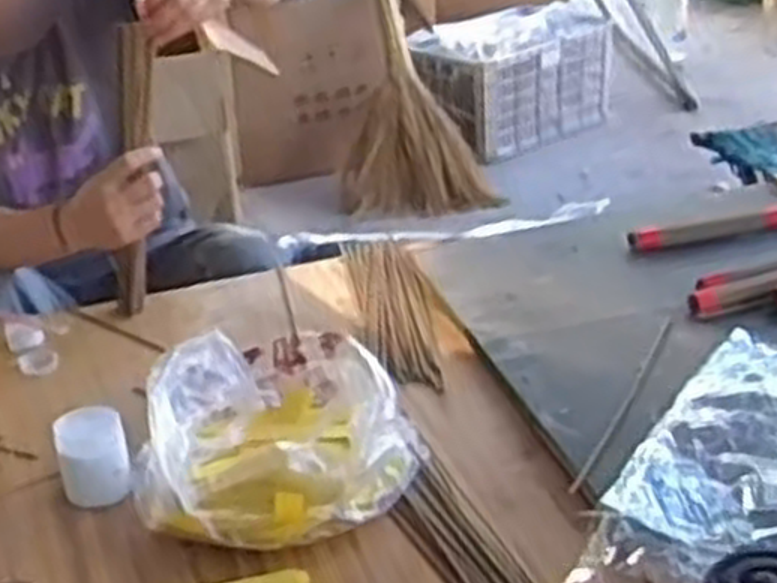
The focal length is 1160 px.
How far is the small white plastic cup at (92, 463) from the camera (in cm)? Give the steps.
Endpoints: (83, 406), (103, 508)
Real size ≈ 8.4 cm
Apparent size = sqrt((103 - 83)^2 + (508 - 406)^2) = 104 px
Distance = focal length * real size / apparent size = 1160 * 8.4 / 104 = 93.7 cm
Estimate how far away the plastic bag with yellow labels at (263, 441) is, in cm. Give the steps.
Endpoints: (138, 456), (426, 456)
Real size ≈ 23.4 cm
Apparent size = 426 - 138 = 288 px
Distance = focal length * real size / apparent size = 1160 * 23.4 / 288 = 94.2 cm
